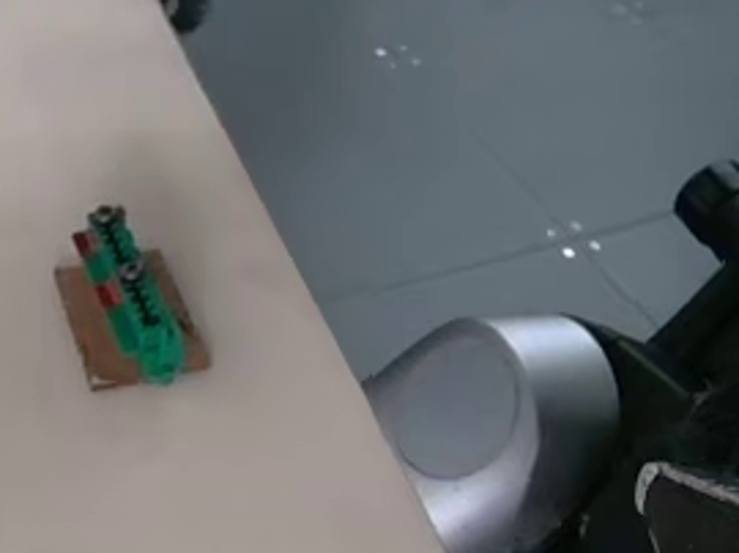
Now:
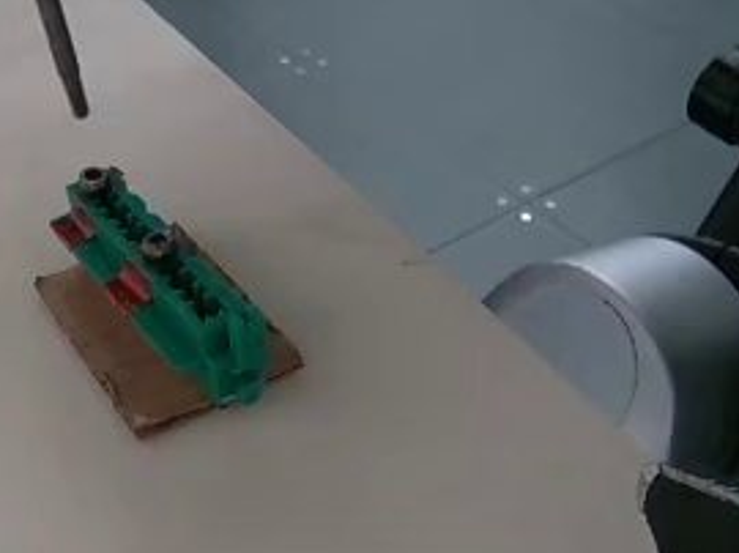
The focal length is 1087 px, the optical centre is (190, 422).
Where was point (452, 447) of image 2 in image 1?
[285, 445]
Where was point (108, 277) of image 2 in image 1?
[97, 282]
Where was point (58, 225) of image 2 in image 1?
[77, 237]
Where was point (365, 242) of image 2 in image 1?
[281, 293]
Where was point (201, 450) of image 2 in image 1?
[127, 410]
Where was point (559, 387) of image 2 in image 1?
[368, 422]
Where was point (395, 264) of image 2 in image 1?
[295, 313]
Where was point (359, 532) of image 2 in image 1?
[208, 484]
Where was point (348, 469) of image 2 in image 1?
[215, 444]
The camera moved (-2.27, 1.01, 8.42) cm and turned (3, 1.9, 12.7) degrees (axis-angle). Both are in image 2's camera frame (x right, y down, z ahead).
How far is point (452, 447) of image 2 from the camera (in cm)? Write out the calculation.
Match in image 1: (285, 445)
Lens distortion: small
With the camera's turn undone = (285, 445) rotated by (-3, -1.9, -12.7) degrees = (258, 484)
Disparity in x = 258 - 452 = -194 px
Pixels from centre = 258 - 190 = 68 px
Depth = (focal length * move right - pixels from centre * move ahead) / disparity = (1087 * (-2.27) - 68 * 8.42) / (-194) = (-2467.49 - 572.56) / (-194) = -3040.05 / (-194) = 15.7 cm
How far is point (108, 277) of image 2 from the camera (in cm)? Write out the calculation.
Match in image 1: (97, 282)
Lens distortion: small
With the camera's turn undone = (97, 282) rotated by (-3, -1.9, -12.7) degrees = (39, 366)
Disparity in y = 366 - 277 = 89 px
Pixels from centre = 366 - 422 = -56 px
Depth = (focal length * move down - pixels from centre * move ahead) / disparity = (1087 * 1.01 - (-56) * 8.42) / 89 = (1097.87 - (-471.52)) / 89 = 1569.39 / 89 = 17.6 cm
